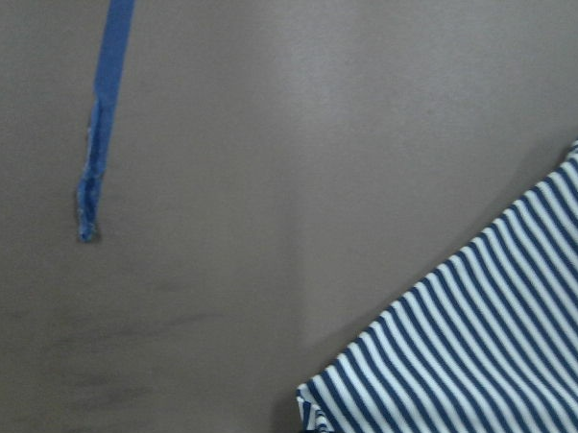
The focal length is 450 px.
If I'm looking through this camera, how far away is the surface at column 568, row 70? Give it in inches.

8.4 inches

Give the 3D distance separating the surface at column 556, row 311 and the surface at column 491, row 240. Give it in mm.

39 millimetres

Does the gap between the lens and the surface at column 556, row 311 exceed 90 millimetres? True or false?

true

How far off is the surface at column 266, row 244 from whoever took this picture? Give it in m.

0.179 metres

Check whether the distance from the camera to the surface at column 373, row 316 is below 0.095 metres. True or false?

false

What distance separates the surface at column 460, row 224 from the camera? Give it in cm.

19.2 centimetres

